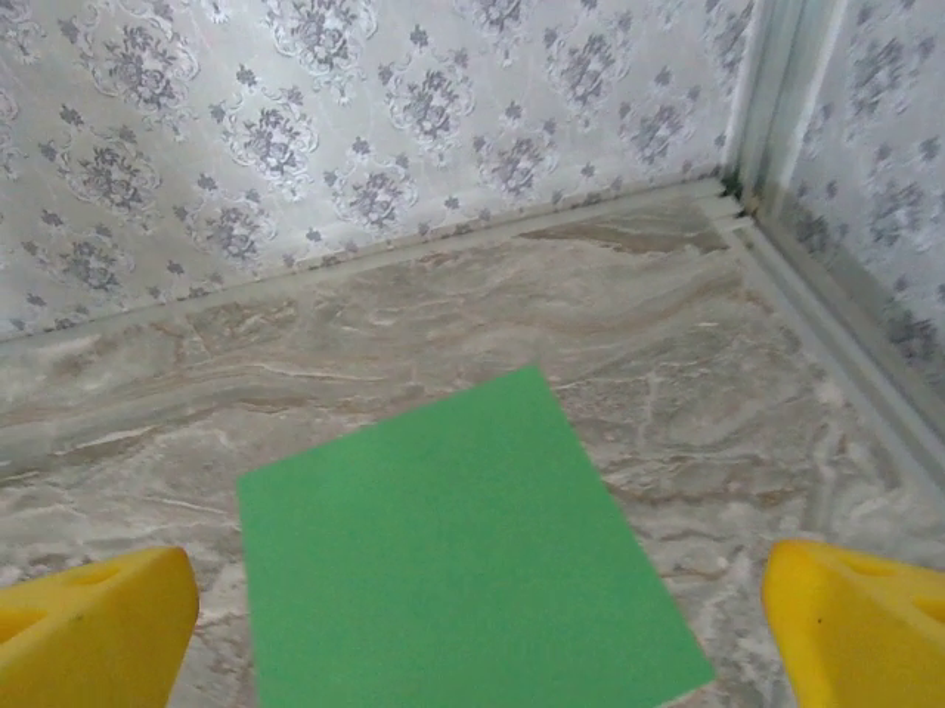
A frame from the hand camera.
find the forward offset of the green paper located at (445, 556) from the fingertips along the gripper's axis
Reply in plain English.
Around 157 mm forward.
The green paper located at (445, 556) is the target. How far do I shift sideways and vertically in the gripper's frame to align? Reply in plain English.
It's 16 mm left and 151 mm down.
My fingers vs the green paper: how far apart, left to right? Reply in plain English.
16 mm left or so.
